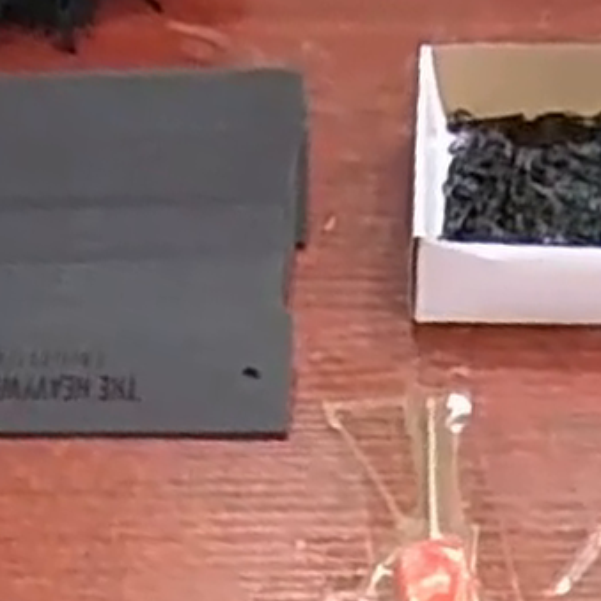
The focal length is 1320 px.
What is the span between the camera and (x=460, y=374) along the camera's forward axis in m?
0.348

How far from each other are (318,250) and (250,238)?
25 millimetres

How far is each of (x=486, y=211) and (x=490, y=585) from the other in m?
0.127

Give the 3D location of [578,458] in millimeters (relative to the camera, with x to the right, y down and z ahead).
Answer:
(68, 39, 324)

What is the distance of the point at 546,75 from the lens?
0.427 meters

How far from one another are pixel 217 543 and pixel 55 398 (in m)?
0.064

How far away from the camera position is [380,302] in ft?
1.219

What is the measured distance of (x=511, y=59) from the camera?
0.426 meters

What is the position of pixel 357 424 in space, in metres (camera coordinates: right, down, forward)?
(0.014, 0.031, 0.334)

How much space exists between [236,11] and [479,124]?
0.130 metres

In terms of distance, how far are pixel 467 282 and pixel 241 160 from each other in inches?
3.31

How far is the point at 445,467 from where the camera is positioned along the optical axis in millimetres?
320

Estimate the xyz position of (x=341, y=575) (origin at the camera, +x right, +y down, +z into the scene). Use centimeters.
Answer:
(0.9, 6.3, 29.9)

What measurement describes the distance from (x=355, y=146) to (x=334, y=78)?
41mm

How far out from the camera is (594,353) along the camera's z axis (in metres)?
0.355

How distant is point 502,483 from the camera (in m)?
0.318

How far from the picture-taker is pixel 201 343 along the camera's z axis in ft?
1.147

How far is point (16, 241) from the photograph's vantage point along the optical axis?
382 mm
